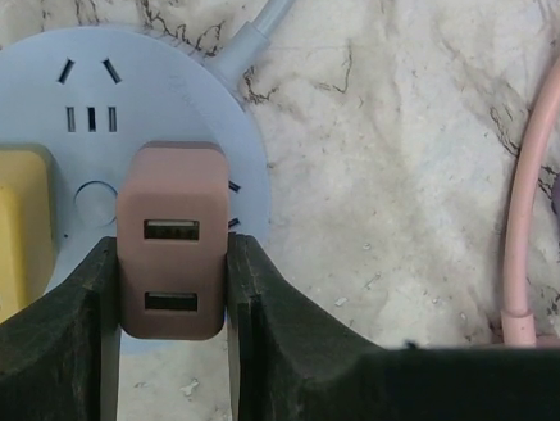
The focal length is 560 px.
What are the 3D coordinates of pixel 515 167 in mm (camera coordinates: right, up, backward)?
(81, 15, -206)

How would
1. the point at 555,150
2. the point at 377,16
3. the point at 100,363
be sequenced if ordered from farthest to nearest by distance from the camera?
the point at 555,150
the point at 377,16
the point at 100,363

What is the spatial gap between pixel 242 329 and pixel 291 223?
121mm

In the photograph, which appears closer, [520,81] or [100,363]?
[100,363]

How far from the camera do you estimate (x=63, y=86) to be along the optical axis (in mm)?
151

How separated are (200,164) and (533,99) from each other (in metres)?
0.124

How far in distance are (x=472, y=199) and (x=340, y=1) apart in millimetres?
85

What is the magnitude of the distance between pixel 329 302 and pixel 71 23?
0.452ft

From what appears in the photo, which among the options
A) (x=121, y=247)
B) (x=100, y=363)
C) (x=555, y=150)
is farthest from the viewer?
(x=555, y=150)

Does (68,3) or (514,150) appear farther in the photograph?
(514,150)

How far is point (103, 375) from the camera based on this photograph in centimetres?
9.1

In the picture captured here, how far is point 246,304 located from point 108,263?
38mm

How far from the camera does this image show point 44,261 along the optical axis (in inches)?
5.77

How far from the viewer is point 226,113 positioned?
16.1 cm

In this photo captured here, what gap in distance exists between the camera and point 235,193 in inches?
6.65

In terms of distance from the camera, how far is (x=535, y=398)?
36 mm

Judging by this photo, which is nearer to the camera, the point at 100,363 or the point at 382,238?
the point at 100,363

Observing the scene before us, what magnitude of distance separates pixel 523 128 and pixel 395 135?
0.143 feet

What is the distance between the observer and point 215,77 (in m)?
0.158

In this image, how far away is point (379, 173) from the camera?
0.203 m

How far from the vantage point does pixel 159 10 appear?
17.7cm

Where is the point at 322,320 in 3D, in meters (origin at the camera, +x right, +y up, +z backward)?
(0.006, -0.017, -0.091)

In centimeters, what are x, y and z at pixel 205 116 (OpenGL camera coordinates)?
(-2.2, 2.7, -16.0)
